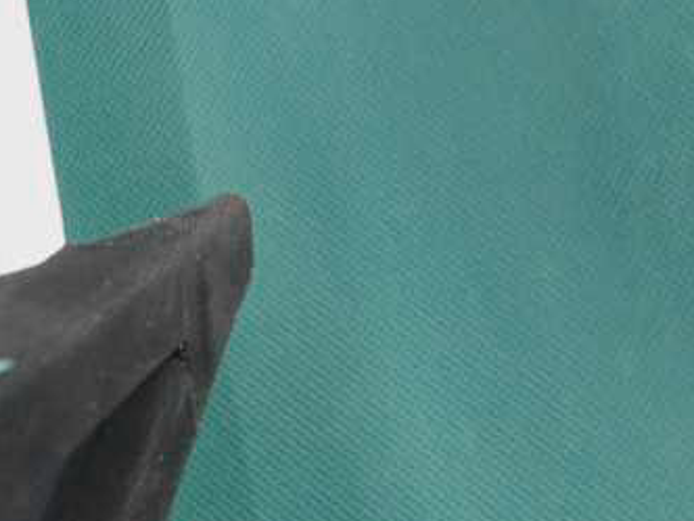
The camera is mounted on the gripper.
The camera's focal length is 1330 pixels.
(1) What is the distance between the camera and pixel column 674, row 354? Answer in millimetres.
Solution: around 237 mm
(2) Depth to pixel column 335, row 212, please. Answer in millimetres.
Solution: around 249 mm
(3) depth from camera for pixel column 414, row 180
Answer in millimetres.
Solution: around 248 mm
(4) How far is pixel column 414, row 180 to pixel column 435, row 258? Answer in millimetres.
Solution: around 15 mm
(5) Judging from the image, how far is pixel column 335, row 212 from pixel column 674, row 354? Answer in millimetres.
Solution: around 67 mm
(6) More than 200 mm between the camera and pixel column 454, row 124?
Solution: yes
(7) camera to pixel column 116, row 396 distance pls
Answer in millimetres.
Solution: around 127 mm
(8) how far between pixel column 116, row 396 and pixel column 454, row 124
Answer in millimetres.
Solution: around 133 mm
